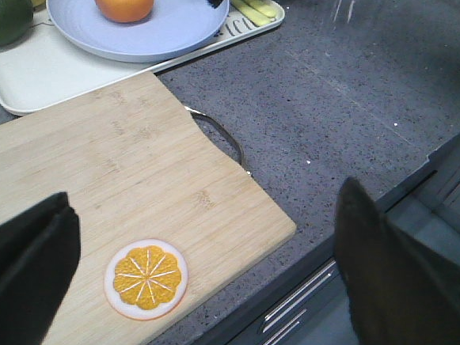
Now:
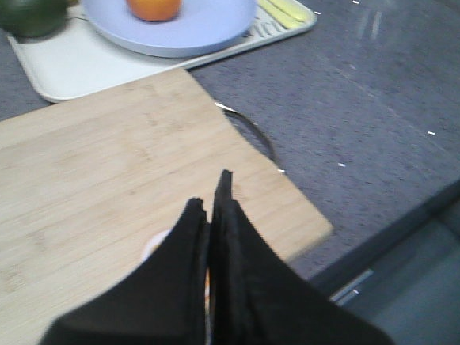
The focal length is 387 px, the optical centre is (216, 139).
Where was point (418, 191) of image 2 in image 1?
[382, 185]
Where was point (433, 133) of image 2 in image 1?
[398, 124]
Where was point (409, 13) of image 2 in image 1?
[378, 3]
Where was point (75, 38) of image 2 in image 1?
[42, 45]
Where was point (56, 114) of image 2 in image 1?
[19, 128]
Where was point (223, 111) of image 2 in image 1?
[192, 114]
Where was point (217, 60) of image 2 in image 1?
[186, 61]
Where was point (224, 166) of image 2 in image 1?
[192, 172]
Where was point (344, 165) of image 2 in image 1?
[310, 162]
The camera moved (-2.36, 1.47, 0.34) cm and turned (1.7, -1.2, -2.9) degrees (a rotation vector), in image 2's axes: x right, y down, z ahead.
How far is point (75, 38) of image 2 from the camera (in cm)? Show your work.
In image 1: (42, 45)
Lens distortion: small
With the camera's turn undone = (42, 45) rotated by (-1.7, 1.2, 2.9) degrees = (57, 50)
Shift in x = 57 - 75 = -18 px
Pixels from centre = 57 - 216 = -159 px
Depth = (focal length * move right - pixels from centre * move ahead) / shift = (387 * (-2.36) - (-159) * 0.34) / (-18) = (-913.32 - (-54.06)) / (-18) = -859.26 / (-18) = 47.7 cm
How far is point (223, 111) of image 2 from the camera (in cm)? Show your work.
In image 1: (192, 114)
Lens distortion: small
With the camera's turn undone = (192, 114) rotated by (-1.7, 1.2, 2.9) degrees = (201, 125)
Shift in x = 201 - 223 = -22 px
Pixels from centre = 201 - 216 = -15 px
Depth = (focal length * move right - pixels from centre * move ahead) / shift = (387 * (-2.36) - (-15) * 0.34) / (-22) = (-913.32 - (-5.1)) / (-22) = -908.22 / (-22) = 41.3 cm
